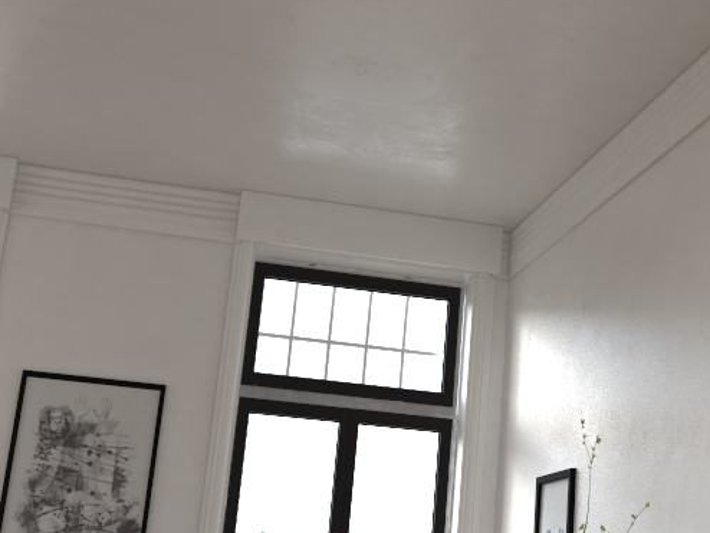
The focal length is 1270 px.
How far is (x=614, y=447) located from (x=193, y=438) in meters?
2.98

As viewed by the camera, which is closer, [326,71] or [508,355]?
[326,71]

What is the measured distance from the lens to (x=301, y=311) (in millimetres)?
8893

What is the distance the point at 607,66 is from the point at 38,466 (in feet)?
14.2

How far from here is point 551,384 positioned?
25.1 ft

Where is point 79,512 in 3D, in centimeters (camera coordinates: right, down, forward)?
(-168, 151, 805)

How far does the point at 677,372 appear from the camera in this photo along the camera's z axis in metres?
5.78

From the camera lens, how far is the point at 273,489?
8.57m

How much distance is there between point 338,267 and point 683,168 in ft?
11.3

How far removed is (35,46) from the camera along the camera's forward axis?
21.7 feet

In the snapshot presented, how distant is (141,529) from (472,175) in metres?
3.00

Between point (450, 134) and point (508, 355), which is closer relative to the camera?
point (450, 134)

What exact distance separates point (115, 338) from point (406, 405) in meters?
2.01

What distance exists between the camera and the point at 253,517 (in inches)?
335

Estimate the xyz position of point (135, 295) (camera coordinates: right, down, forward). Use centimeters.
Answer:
(-142, 18, 844)

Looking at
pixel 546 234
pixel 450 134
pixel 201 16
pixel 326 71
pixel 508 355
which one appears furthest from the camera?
pixel 508 355

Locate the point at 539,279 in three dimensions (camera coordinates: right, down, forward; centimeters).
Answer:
(119, 8, 818)

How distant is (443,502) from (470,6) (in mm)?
4112

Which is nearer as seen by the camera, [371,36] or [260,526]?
[371,36]

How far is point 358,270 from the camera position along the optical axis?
9.02m

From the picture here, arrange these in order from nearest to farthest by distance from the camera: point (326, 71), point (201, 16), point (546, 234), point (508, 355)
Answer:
point (201, 16), point (326, 71), point (546, 234), point (508, 355)

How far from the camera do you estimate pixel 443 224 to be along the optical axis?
28.7 ft

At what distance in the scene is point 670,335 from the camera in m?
5.92
